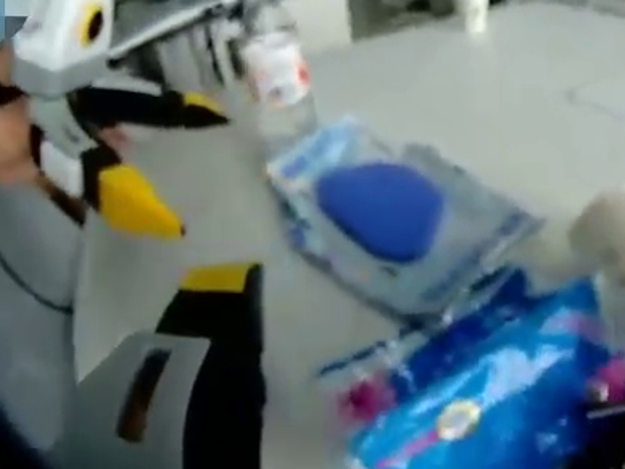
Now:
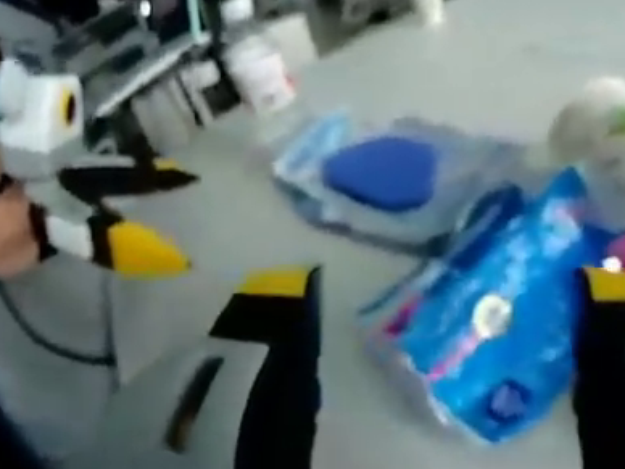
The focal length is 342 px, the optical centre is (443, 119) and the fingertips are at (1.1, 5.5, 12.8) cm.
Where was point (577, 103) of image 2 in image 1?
[613, 199]
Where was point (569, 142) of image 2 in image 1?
[594, 246]
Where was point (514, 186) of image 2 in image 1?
[520, 271]
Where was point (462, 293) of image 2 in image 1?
[434, 391]
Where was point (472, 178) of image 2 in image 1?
[477, 245]
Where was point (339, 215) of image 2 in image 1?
[323, 247]
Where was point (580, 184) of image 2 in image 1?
[593, 298]
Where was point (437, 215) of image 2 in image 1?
[429, 282]
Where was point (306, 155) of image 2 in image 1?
[302, 165]
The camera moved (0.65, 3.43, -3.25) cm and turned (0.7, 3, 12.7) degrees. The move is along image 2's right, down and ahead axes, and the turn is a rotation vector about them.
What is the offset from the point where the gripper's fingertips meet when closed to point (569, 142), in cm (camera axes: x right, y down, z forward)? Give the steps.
Match in image 1: (594, 246)
Lens distortion: too large to triangulate
Estimated depth ≈ 19.2 cm
Right of the camera ≈ 7.4 cm
Down from the camera ≈ 1.4 cm
Offset = (right, down, depth) - fingertips = (7.4, 1.4, 19.2) - (1.1, 5.5, 12.8) = (6.3, -4.1, 6.4) cm
Between the fingers? no
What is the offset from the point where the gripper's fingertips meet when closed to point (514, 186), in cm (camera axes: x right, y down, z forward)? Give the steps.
Match in image 1: (520, 271)
Lens distortion: too large to triangulate
Estimated depth ≈ 20.6 cm
Right of the camera = (x - centre x) · depth / focal length = (514 - 443) · 20.6 / 342 = 4.3 cm
Down from the camera = (y - centre y) · depth / focal length = (186 - 119) · 20.6 / 342 = 4.0 cm
Offset = (right, down, depth) - fingertips = (4.3, 4.0, 20.6) - (1.1, 5.5, 12.8) = (3.2, -1.5, 7.8) cm
Between the fingers? no
